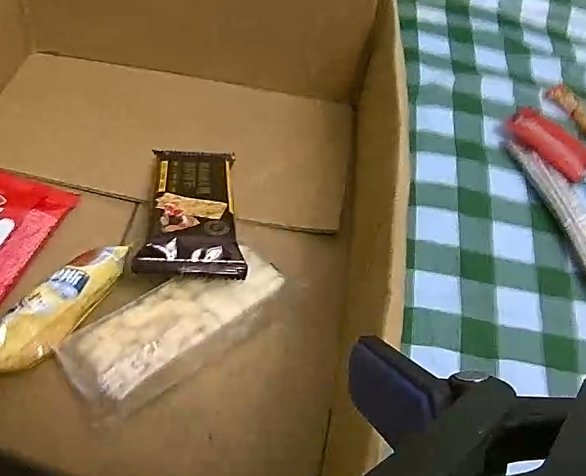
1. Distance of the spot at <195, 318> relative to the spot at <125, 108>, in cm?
19.7 centimeters
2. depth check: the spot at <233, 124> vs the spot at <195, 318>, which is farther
the spot at <233, 124>
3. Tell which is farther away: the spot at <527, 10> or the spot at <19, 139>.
the spot at <527, 10>
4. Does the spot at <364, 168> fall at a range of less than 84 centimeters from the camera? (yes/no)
yes
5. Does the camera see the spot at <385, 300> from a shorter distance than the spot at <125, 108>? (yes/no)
yes
